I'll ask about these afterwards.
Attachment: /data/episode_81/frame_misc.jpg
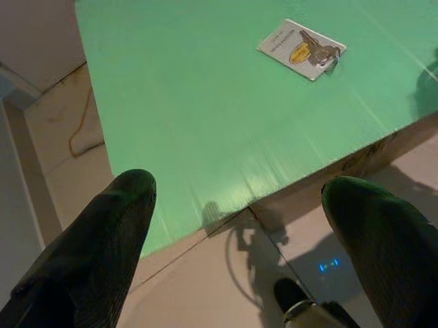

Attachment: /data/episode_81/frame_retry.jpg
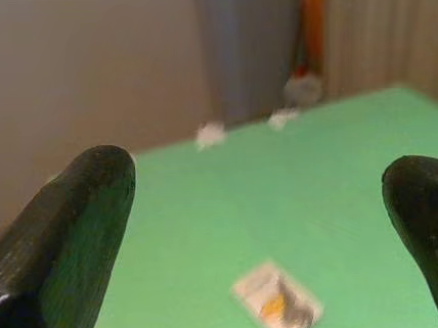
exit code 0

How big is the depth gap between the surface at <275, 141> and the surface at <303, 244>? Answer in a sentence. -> From the camera, the surface at <275, 141> is more distant than the surface at <303, 244> by 0.179 metres.
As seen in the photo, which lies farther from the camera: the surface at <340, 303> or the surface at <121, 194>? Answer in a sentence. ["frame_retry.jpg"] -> Depth comparison of the surface at <340, 303> and the surface at <121, 194>: the farther is the surface at <340, 303>.
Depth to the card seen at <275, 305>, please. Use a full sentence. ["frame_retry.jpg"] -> The distance from the camera to the card seen at <275, 305> comes out to 0.383 metres.
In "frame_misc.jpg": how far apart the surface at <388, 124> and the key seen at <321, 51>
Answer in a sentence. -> distance from the surface at <388, 124> to the key seen at <321, 51> is roughly 0.102 metres
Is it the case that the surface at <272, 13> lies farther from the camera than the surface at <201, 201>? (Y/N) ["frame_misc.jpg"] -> Y
